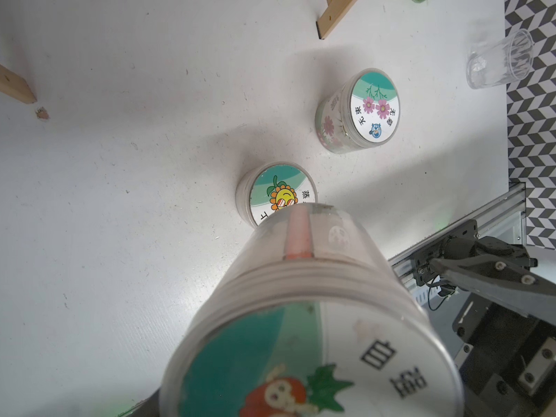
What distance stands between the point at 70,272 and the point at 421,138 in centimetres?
55.9

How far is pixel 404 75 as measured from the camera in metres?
0.40

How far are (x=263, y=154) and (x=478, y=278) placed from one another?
27.1 centimetres

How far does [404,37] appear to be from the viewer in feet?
1.30

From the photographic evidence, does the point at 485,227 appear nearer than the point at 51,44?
No

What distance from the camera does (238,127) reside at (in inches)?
12.64

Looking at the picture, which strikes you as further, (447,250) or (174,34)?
(447,250)

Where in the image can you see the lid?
[306, 360]

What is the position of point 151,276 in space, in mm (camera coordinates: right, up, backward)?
(-155, -82, -303)

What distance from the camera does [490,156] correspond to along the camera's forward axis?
49.3cm

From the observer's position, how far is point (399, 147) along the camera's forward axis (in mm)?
415

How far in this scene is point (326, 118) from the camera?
32.2 centimetres

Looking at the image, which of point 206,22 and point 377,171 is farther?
point 377,171

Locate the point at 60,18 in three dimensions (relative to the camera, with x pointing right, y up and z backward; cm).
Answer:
(-20.7, 16.9, -26.1)

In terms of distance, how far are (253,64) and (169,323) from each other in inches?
13.29

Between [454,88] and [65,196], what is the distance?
0.63 meters

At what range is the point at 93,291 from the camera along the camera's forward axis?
286 millimetres

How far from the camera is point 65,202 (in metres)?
0.27

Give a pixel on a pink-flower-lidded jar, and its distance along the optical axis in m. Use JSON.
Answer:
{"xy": [360, 112], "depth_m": 0.282}
